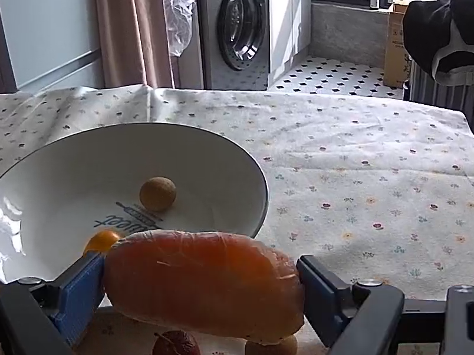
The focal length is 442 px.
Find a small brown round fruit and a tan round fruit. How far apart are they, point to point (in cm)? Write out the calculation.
Small brown round fruit: at (157, 192), depth ≈ 31.8 cm
Tan round fruit: at (269, 354), depth ≈ 20.3 cm
Offset in the image plane ≈ 9.9 cm
Depth offset = 31.8 - 20.3 = 11.5 cm
Total distance = √(offset in the image plane² + depth offset²) = √(9.9² + 11.5²) = 15.2 cm
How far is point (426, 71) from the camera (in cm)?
104.6
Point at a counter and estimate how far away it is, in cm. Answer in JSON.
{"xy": [366, 168], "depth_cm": 36.3}
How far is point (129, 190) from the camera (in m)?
0.349
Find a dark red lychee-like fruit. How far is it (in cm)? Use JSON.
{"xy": [175, 354], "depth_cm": 20.6}
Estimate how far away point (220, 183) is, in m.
0.327
